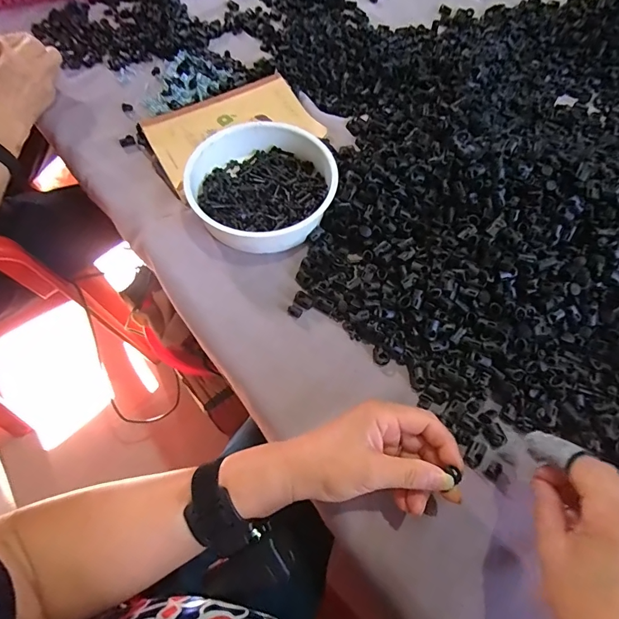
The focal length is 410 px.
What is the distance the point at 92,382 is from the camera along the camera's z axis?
0.909 m

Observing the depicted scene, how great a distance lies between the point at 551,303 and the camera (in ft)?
1.302

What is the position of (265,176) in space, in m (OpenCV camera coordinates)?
(-0.051, -0.155, 0.479)

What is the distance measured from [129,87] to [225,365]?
0.456m

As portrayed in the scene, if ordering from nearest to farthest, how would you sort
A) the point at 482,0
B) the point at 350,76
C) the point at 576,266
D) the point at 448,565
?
the point at 448,565, the point at 576,266, the point at 350,76, the point at 482,0

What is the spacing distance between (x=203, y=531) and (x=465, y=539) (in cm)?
20.7

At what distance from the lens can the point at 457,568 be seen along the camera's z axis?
326 millimetres

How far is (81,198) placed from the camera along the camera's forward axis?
673 millimetres

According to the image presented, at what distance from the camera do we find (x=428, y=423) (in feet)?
1.023

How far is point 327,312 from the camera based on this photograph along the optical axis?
41.8cm

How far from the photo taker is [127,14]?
0.658m

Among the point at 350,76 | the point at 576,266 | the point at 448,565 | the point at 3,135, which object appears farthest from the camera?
the point at 350,76

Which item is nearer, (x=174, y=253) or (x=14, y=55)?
(x=174, y=253)

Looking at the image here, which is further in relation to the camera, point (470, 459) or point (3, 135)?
point (3, 135)

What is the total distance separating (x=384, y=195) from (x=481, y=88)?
21.5 centimetres

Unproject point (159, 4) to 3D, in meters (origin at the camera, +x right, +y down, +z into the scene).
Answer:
(-0.237, -0.481, 0.651)

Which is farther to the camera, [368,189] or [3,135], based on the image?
[3,135]

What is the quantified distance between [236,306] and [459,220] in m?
0.253

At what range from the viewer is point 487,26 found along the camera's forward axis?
64.1 centimetres

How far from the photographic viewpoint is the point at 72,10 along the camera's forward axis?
2.148ft

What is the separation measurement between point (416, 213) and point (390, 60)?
295 mm

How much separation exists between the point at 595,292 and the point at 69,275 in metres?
0.765

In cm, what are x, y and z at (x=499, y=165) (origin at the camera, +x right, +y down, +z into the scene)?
(19.9, -15.1, 43.2)
